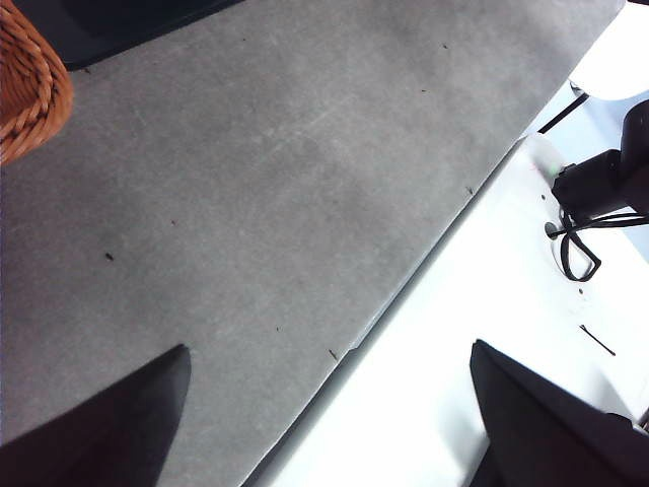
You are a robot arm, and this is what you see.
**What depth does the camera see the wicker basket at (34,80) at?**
around 0.220 m

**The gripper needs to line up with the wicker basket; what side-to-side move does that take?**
left: 0.143 m

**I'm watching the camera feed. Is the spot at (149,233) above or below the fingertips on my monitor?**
above

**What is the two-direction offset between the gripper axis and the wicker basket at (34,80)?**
left: 0.143 m, then up: 0.067 m

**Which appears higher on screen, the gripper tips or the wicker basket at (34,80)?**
the wicker basket at (34,80)

